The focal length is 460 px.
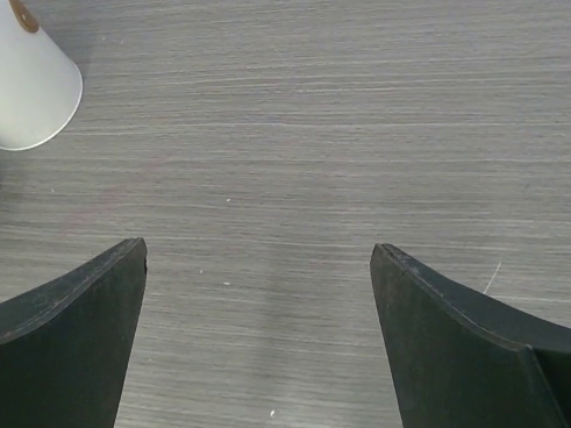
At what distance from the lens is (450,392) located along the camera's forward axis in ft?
0.297

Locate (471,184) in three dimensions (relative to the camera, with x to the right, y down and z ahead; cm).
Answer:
(13.1, -2.1, 32.6)

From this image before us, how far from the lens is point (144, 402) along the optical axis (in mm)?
307

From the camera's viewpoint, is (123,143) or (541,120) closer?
(541,120)

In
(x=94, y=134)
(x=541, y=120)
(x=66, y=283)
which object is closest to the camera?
(x=66, y=283)

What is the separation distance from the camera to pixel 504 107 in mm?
342

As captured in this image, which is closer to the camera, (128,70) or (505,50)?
(505,50)

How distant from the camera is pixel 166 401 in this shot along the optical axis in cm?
30.6

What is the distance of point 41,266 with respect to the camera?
351 mm

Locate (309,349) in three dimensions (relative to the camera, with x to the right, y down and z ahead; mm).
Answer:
(16, 89, 305)

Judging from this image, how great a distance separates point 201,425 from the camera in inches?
11.72

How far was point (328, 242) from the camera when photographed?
0.327m

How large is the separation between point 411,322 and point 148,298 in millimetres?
257

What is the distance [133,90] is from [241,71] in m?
0.099

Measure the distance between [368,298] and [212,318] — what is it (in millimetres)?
108

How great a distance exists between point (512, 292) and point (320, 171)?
6.00 inches

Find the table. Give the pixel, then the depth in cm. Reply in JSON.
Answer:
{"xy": [356, 61], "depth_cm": 37.2}

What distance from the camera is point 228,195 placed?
349mm
